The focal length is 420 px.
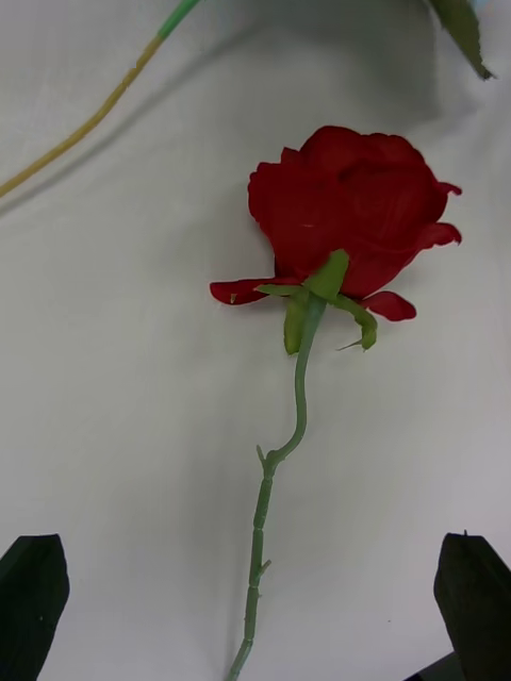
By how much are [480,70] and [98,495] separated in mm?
255

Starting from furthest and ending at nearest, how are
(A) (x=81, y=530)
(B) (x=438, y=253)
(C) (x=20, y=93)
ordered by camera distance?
1. (B) (x=438, y=253)
2. (A) (x=81, y=530)
3. (C) (x=20, y=93)

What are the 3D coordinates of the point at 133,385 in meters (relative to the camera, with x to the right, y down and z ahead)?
(-0.057, 0.021, 0.198)

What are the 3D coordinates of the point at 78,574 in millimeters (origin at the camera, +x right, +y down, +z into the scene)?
(-88, 118, 208)

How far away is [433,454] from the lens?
0.257m

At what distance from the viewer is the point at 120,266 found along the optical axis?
7.31 inches

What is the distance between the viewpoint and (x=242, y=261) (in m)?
0.200

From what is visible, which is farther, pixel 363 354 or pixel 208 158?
pixel 363 354

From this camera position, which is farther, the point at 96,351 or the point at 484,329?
the point at 484,329

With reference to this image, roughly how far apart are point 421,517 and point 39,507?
0.727ft

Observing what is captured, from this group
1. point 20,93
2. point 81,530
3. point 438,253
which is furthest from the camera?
point 438,253

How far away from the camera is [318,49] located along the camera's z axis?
0.191 meters

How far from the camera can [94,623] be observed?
0.216 metres

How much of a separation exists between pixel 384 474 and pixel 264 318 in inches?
4.86

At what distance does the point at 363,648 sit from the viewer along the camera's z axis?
0.895ft

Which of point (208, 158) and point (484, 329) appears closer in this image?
point (208, 158)

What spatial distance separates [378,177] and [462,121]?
11.2cm

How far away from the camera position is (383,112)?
0.205 meters

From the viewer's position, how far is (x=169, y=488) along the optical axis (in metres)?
0.213

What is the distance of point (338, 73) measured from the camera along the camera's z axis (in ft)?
0.640

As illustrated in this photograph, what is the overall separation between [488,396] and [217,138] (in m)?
0.219

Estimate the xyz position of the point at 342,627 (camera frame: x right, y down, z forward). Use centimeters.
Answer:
(5.7, 18.4, 26.4)

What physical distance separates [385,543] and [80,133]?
278 mm
